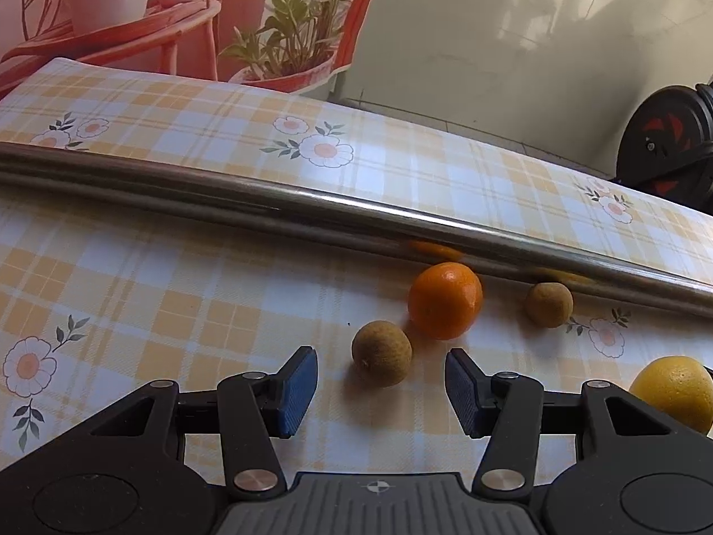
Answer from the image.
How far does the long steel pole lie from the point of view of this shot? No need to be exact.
21 centimetres from the camera.

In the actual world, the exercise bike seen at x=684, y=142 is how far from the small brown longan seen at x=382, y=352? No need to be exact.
~119 centimetres

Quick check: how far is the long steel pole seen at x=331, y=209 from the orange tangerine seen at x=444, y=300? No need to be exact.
Somewhere around 7 centimetres.

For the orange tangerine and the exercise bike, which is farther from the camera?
Looks like the exercise bike.

